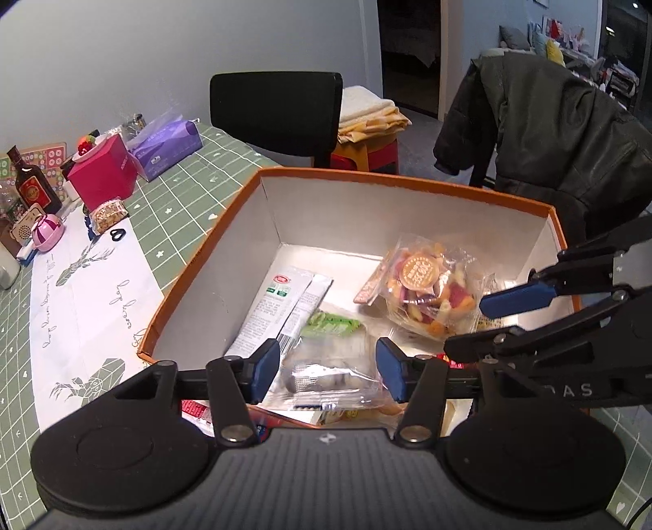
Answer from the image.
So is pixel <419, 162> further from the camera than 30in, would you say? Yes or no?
yes
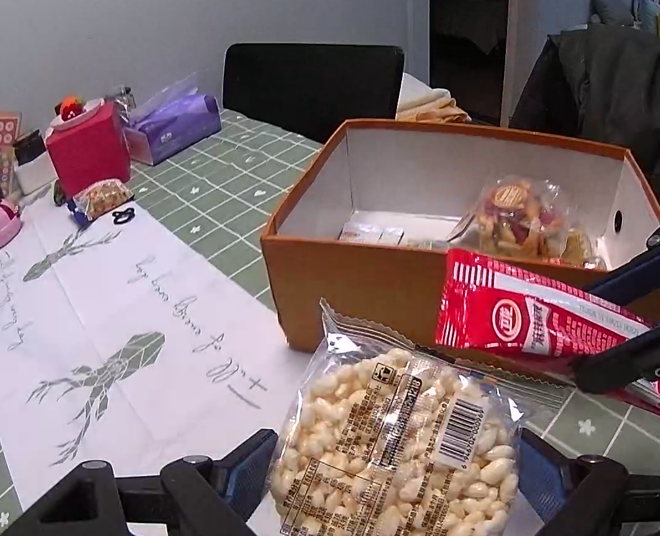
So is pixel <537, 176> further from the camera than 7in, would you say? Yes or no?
yes
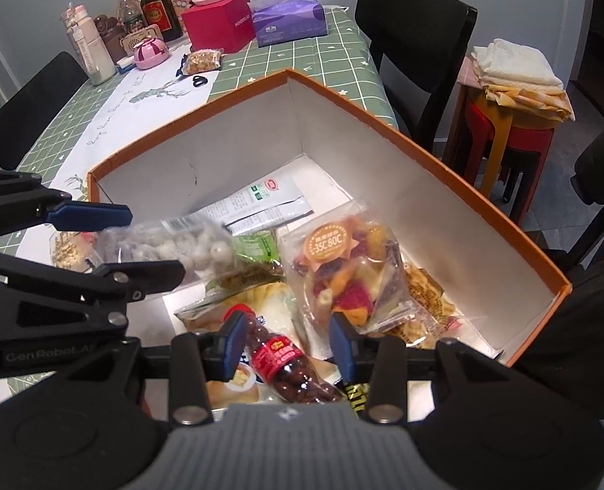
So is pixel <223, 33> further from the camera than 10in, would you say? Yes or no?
yes
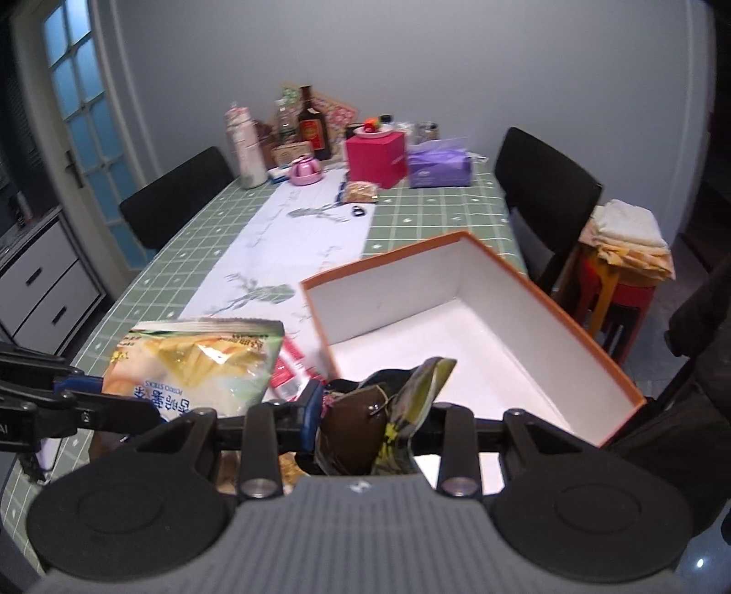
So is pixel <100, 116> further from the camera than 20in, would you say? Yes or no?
yes
